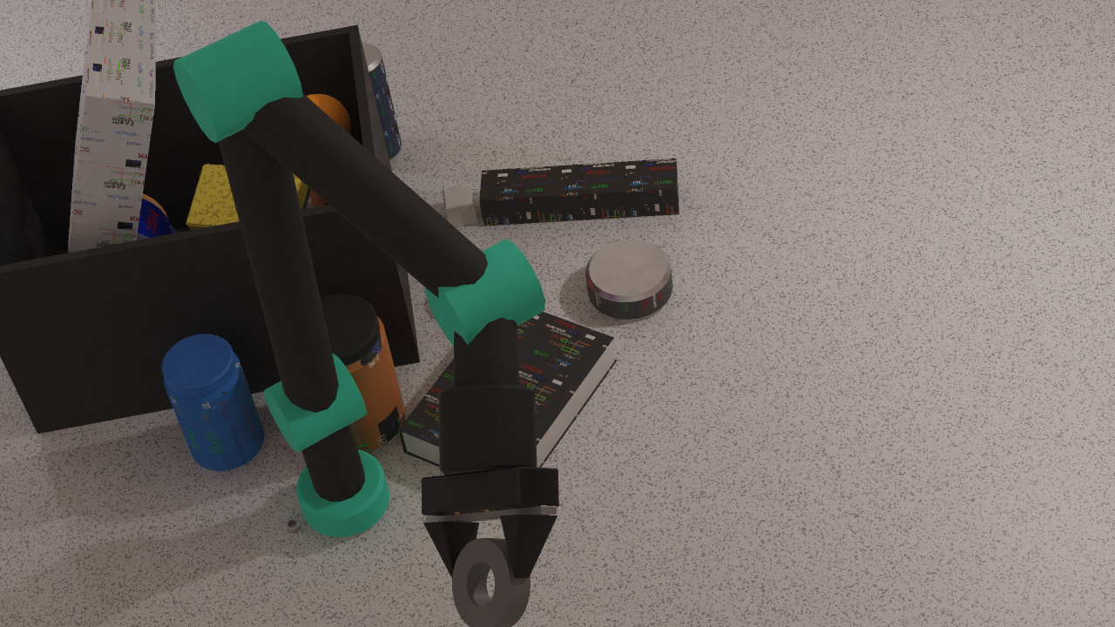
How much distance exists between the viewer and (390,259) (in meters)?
1.790

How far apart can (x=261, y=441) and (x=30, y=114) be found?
1.345 feet

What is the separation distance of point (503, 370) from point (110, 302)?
52.4 cm

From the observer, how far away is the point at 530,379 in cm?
182.1

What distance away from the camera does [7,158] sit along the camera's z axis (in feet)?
6.340

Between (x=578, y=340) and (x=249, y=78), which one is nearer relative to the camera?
(x=249, y=78)

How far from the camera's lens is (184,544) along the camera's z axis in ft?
5.827

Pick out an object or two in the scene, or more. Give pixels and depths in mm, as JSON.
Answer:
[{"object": "can", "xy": [629, 279], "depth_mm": 1893}]

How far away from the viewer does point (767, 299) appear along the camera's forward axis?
190.4 cm

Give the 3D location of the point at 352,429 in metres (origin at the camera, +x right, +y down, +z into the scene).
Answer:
(-0.191, 0.108, 1.794)

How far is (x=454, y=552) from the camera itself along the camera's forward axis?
4.683 ft

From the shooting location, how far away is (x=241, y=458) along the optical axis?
5.965 ft

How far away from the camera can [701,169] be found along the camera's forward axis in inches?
80.26

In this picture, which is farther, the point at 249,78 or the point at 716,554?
the point at 716,554

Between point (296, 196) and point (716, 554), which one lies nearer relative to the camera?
point (296, 196)

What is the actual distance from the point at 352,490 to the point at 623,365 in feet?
0.980

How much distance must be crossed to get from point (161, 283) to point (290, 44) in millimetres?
293

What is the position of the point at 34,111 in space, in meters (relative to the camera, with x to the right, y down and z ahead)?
(-0.520, -0.200, 1.917)
